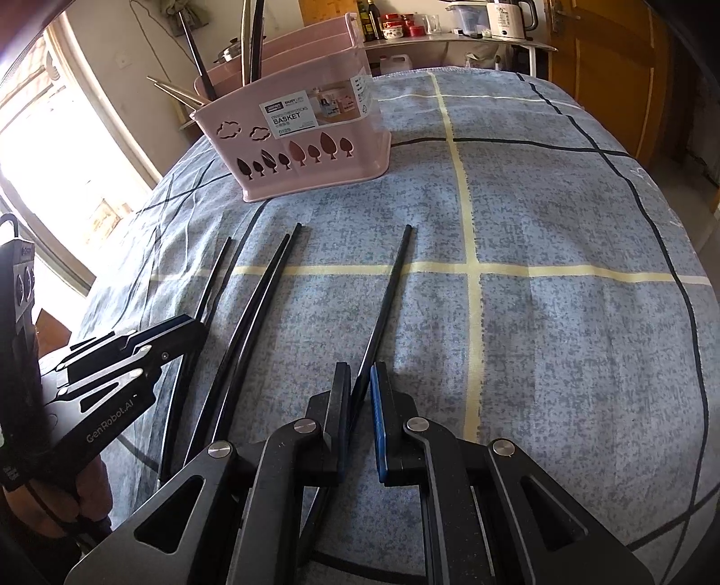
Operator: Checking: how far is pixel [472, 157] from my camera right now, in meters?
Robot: Estimated at 0.195 m.
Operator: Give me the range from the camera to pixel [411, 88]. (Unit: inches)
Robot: The depth is 12.7 in.
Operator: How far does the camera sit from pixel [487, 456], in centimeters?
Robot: About 6.4 cm from the camera.
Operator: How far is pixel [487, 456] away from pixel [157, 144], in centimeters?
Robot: Somewhere around 166.9 cm.
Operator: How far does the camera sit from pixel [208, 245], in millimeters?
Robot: Pixel [208, 245] sits about 223 mm away.
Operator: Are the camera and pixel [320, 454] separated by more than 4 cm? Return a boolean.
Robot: true
